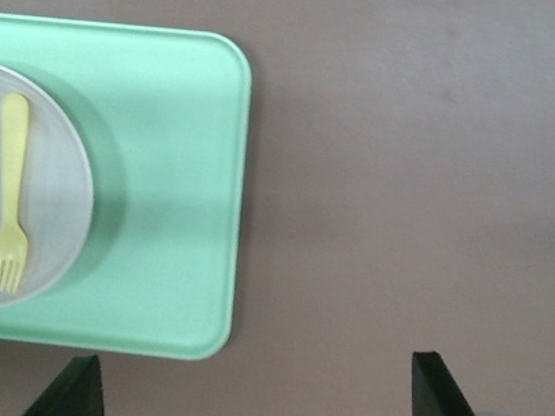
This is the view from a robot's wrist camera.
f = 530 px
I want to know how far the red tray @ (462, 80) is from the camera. I can't answer that: there isn't a red tray in the photo.
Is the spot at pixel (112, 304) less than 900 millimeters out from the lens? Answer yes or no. yes
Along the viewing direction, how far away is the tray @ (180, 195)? Roughly 427 millimeters.
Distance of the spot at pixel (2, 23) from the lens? Depth: 404 millimeters.
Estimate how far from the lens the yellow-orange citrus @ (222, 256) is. I don't see the yellow-orange citrus anywhere in the frame.
